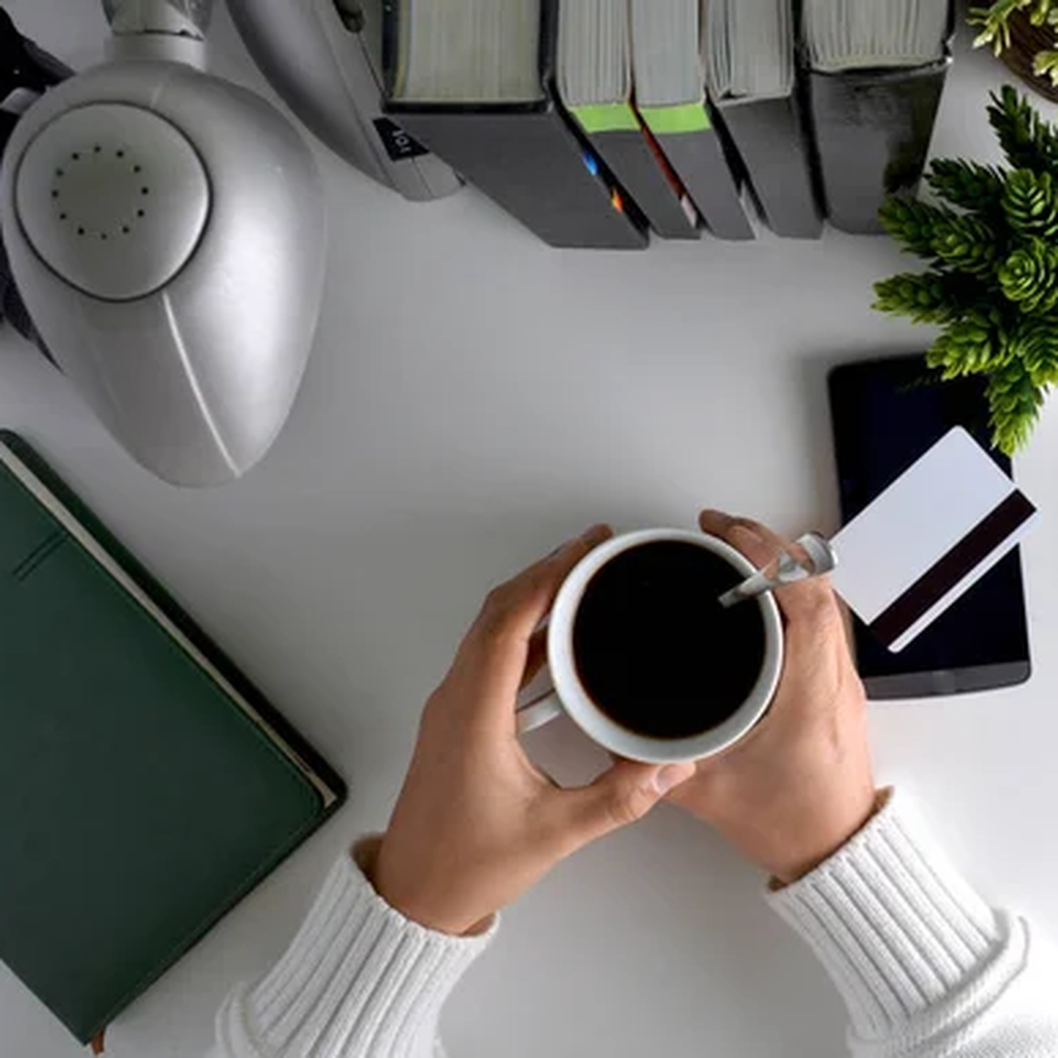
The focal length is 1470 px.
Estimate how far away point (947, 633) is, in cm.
62.5
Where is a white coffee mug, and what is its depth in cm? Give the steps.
Position in the image: (584, 704)
Edge pixels: (541, 677), (781, 647)
Span in the image = sqrt((781 - 541)**2 + (677 - 647)**2) = 242 px
True span ~ 8.3 cm
Distance = focal length * true span / span in the image = 1470 * 8.3 / 242 = 50.4 cm
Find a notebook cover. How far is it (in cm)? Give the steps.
Position in the image: (175, 612)
Edge pixels: (4, 432), (344, 800)
Span in the image = sqrt((344 - 4)**2 + (800 - 432)**2) = 501 px
True span ~ 22.0 cm
Distance = focal length * true span / span in the image = 1470 * 22.0 / 501 = 64.6 cm
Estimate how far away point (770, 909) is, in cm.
63.3
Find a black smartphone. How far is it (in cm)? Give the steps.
Position in the image: (868, 467)
Edge pixels: (882, 361), (966, 691)
Span in the image = sqrt((966 - 882)**2 + (691 - 361)**2) = 341 px
True span ~ 14.7 cm
Distance = focal length * true span / span in the image = 1470 * 14.7 / 341 = 63.4 cm
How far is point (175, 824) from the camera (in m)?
0.632
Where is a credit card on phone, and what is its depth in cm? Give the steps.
Position in the image: (928, 538)
Edge pixels: (860, 617), (996, 464)
Span in the image = sqrt((996 - 860)**2 + (617 - 464)**2) = 205 px
True span ~ 8.6 cm
Distance = focal length * true span / span in the image = 1470 * 8.6 / 205 = 61.7 cm
